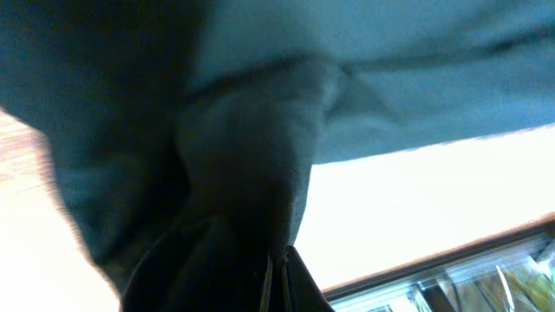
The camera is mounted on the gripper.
Prompt: The garment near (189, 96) within 8.4 in of the fingers' ends? Reply YES or NO.
Response: YES.

